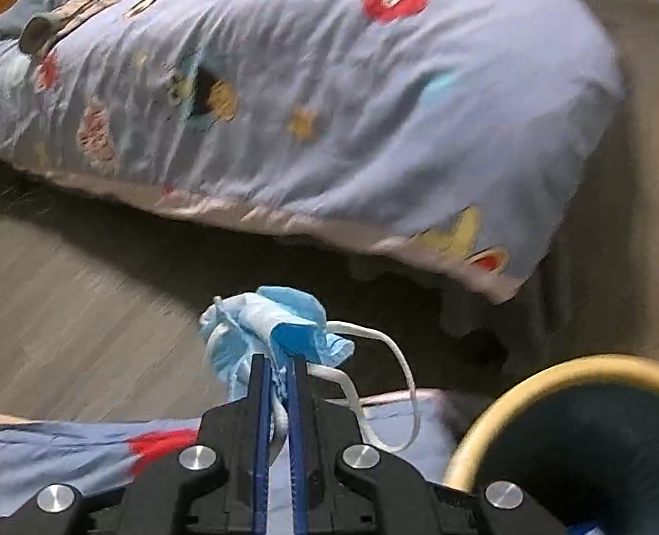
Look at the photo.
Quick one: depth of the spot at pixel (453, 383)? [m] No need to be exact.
0.63 meters
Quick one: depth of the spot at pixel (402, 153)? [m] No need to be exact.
0.36 meters
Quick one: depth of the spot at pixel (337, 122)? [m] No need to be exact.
0.43 meters
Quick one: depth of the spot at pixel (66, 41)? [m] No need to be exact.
0.81 meters
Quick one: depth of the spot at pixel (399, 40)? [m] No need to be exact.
0.37 meters
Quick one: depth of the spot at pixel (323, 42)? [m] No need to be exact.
0.43 meters
